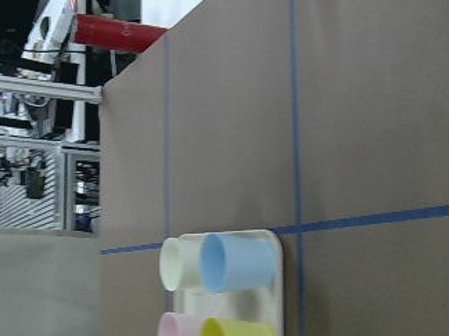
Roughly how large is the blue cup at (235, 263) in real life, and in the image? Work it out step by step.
Real size ~ 9.8 cm
Endpoints: (200, 263), (277, 263)
Apparent size = 277 - 200 = 77 px
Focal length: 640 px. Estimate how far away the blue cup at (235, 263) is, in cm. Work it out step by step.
Depth = focal length * real size / apparent size = 640 * 9.8 / 77 = 81.5 cm
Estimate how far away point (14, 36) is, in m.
2.311
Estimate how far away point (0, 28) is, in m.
2.258
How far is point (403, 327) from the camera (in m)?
0.610
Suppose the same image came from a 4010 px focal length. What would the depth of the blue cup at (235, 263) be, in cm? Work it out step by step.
Depth = focal length * real size / apparent size = 4010 * 9.8 / 77 = 510.4 cm
